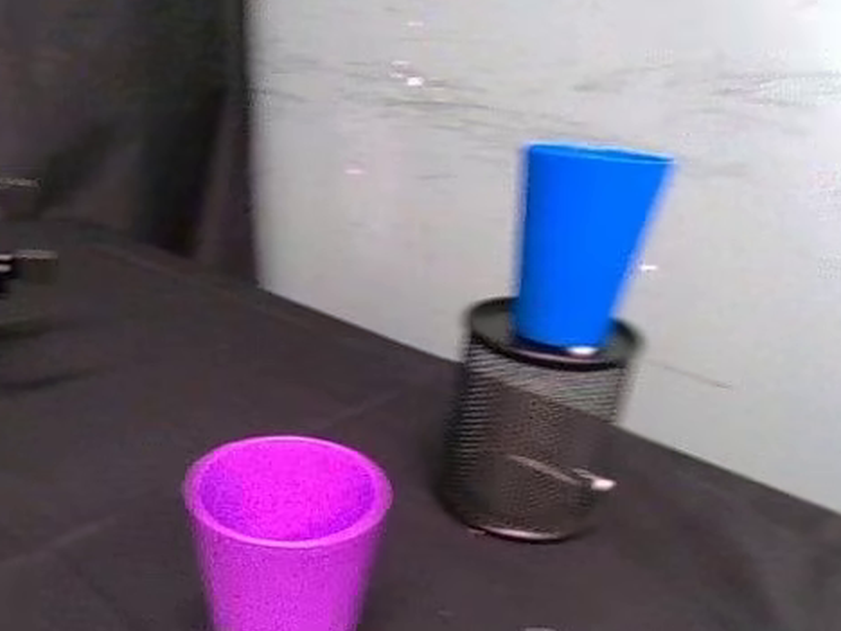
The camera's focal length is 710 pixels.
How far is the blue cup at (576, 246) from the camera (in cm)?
29.1
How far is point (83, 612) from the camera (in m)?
0.283
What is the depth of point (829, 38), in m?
0.530
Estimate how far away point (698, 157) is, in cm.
61.7
